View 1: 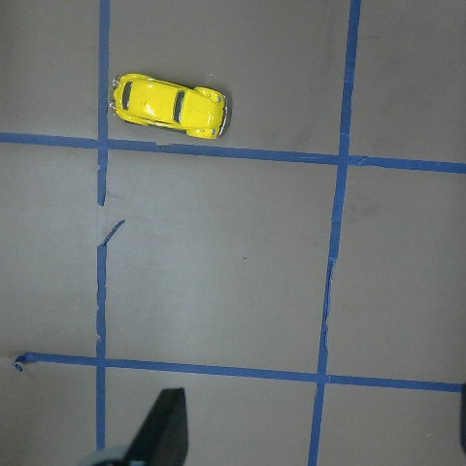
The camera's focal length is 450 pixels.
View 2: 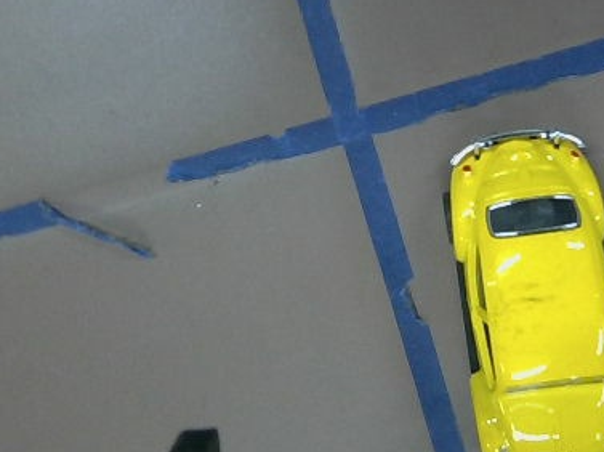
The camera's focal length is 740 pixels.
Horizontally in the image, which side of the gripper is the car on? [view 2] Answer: right
